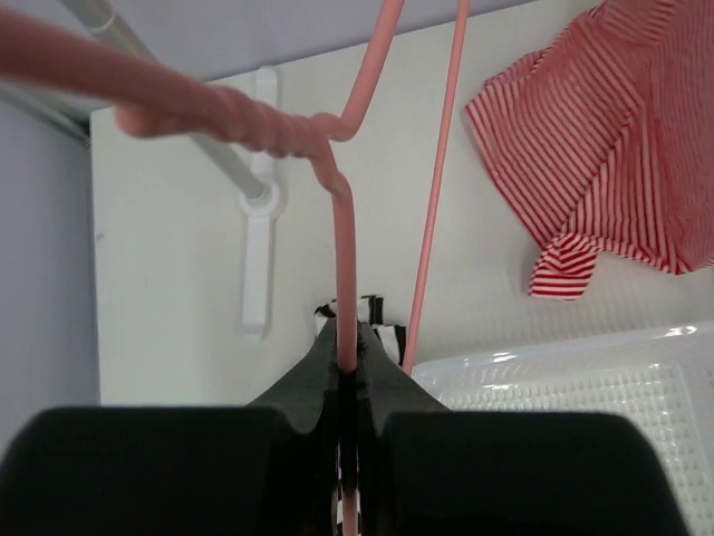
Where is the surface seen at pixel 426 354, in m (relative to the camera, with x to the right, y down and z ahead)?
(0.081, 0.099, 0.521)

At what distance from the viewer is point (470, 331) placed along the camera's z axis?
1.697 ft

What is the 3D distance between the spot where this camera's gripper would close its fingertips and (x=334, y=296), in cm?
40.4

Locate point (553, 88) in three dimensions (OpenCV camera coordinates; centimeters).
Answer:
(24.1, -22.6, 53.3)

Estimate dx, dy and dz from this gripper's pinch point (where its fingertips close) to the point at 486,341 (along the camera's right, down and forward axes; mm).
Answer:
(153, 62, 363)

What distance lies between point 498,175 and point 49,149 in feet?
2.073

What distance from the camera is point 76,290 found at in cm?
62.9

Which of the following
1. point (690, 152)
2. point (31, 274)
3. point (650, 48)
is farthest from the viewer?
point (31, 274)

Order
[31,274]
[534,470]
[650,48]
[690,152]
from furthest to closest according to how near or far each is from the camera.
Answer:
[31,274] → [650,48] → [690,152] → [534,470]

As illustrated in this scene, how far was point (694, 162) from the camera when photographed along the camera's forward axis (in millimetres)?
415

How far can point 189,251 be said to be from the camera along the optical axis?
59.5 centimetres

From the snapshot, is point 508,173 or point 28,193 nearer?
point 508,173

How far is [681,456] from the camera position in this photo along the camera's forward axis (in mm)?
461

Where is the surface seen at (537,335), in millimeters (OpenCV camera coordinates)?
(208, 74, 504)

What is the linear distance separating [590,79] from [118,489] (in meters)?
0.636

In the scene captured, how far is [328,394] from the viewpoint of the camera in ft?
0.270

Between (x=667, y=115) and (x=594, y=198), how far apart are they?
0.107 m

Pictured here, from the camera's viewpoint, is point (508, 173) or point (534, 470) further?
point (508, 173)

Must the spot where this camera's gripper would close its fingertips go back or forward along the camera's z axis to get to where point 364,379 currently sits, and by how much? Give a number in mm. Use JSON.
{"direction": "back", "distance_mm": 58}

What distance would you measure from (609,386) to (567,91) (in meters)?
0.356

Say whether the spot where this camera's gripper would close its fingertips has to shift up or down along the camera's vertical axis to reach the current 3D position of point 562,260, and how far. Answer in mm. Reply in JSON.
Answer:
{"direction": "up", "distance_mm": 32}

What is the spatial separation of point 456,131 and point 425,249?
0.163m

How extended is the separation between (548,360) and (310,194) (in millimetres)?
350

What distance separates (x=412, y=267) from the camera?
1.775 feet

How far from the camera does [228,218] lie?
0.593 metres

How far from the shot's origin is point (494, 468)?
31mm
